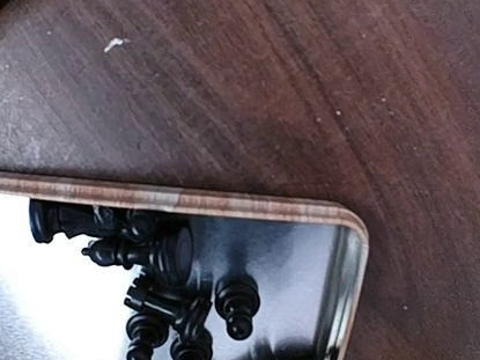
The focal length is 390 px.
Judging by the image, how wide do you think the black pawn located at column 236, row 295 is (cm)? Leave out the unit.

1.5

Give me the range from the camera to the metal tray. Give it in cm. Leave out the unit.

13.7

